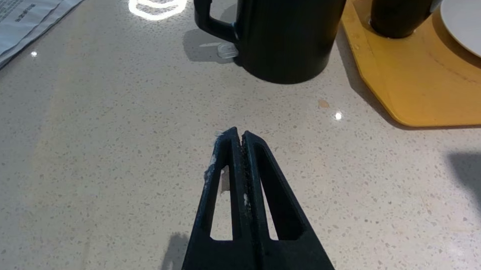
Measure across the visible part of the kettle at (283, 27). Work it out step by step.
Real span ≈ 16.6 cm
Endpoints: (199, 27), (337, 27)
Span in the image = 337 - 199 = 138 px
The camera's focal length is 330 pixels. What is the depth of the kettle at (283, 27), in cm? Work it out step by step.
Depth = focal length * real span / span in the image = 330 * 16.6 / 138 = 39.7 cm
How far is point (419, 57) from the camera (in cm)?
44.8
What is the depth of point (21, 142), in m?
0.381
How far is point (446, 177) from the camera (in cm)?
35.7
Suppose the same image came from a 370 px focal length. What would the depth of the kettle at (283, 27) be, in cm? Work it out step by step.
Depth = focal length * real span / span in the image = 370 * 16.6 / 138 = 44.5 cm
